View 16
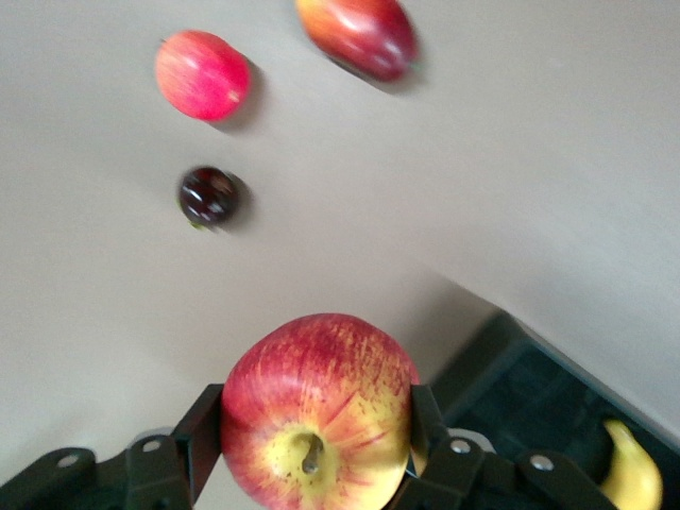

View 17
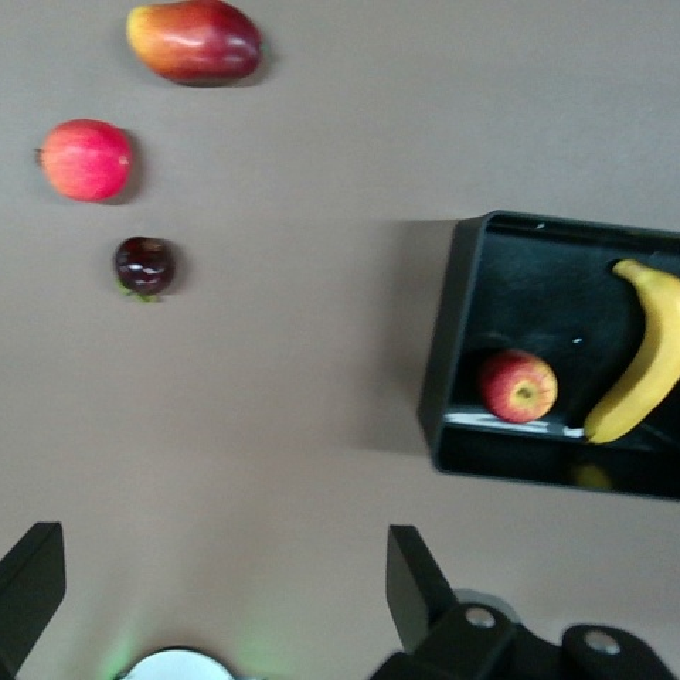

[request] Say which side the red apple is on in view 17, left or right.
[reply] right
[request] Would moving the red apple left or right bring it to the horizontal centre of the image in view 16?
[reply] right
